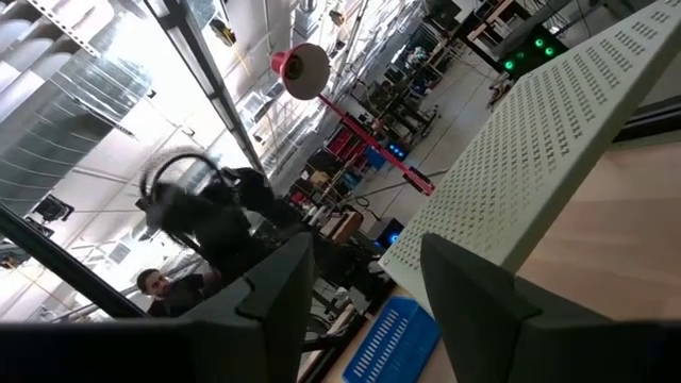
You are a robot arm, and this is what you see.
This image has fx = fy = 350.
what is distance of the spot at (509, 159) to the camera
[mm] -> about 325 mm
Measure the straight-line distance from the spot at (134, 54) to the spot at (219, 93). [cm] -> about 72.4 cm
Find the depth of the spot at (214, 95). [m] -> about 3.008 m
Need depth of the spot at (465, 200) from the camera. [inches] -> about 13.4 in
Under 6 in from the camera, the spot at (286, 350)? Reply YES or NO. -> YES
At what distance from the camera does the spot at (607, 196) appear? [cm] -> about 41.3 cm
